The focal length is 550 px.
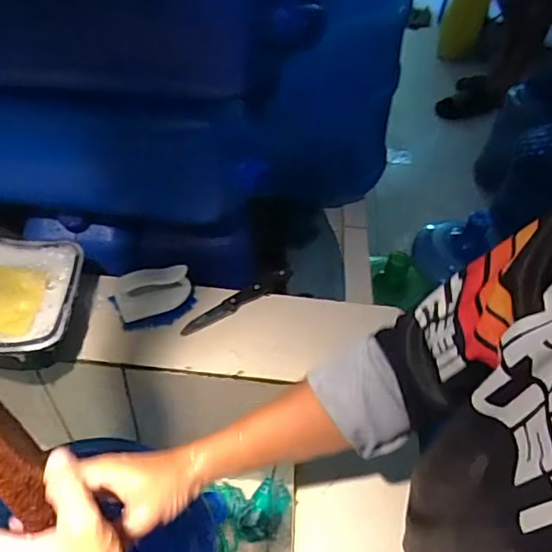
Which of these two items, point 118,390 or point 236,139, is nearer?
point 236,139

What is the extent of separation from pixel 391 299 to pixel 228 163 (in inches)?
34.46

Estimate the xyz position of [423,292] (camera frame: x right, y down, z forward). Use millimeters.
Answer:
(378, 44, 1433)

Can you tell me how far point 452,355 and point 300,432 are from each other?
0.152m

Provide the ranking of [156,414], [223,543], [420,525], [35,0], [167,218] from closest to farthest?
[420,525], [35,0], [167,218], [156,414], [223,543]

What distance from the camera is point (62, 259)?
0.659 meters

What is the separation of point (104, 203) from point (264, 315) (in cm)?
25.3

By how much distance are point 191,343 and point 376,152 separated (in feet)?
1.991

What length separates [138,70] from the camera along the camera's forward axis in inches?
21.39

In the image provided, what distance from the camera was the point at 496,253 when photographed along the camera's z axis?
1.363ft

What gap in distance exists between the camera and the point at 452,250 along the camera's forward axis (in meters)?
1.530

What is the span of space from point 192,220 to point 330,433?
35.2cm

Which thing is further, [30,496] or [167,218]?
[167,218]

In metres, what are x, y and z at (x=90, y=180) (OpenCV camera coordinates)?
(-0.223, -0.115, 0.649)

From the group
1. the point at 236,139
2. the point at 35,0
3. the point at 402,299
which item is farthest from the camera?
the point at 402,299

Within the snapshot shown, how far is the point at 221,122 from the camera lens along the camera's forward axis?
2.012ft

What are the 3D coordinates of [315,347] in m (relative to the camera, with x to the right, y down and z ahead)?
(0.051, 0.093, 0.704)

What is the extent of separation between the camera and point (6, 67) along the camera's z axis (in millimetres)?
535

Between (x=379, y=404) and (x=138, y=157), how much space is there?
1.283ft

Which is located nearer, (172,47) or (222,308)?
(172,47)

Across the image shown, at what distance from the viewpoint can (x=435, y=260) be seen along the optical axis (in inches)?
58.28

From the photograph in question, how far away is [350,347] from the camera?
2.292 ft

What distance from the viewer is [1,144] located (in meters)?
0.611
